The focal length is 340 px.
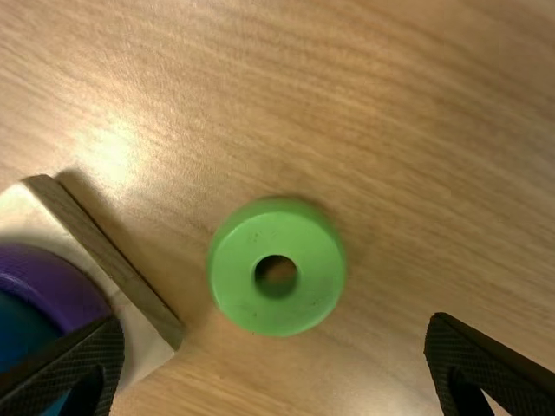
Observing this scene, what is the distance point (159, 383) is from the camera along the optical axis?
0.15 meters

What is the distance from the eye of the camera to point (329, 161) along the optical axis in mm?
132

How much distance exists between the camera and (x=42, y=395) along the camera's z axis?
64 mm

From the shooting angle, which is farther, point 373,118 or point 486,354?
point 373,118

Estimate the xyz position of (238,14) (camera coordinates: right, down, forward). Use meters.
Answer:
(-0.012, -0.071, 0.121)

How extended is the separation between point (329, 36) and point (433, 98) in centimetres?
4.6

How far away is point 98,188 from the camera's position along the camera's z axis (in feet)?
0.44

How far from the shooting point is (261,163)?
132 millimetres

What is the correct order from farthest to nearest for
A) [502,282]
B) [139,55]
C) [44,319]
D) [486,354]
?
[502,282], [139,55], [44,319], [486,354]

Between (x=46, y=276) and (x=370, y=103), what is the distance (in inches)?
5.08

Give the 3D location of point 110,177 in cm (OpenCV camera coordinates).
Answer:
(-6.4, -1.3, 13.2)

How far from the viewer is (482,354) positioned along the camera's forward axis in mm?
68

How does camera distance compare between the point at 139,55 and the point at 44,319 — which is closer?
the point at 44,319

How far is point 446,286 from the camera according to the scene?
145 millimetres

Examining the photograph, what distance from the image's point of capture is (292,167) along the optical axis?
5.23 inches

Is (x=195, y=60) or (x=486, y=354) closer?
(x=486, y=354)

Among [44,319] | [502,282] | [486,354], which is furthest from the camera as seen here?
[502,282]

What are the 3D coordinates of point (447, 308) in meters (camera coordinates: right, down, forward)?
(0.077, 0.043, 0.147)

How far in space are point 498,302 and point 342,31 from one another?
0.13 metres

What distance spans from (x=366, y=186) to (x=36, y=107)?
0.13 metres

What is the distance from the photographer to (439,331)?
0.283 ft

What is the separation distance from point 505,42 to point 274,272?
0.12 m

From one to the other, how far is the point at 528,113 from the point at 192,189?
135 millimetres
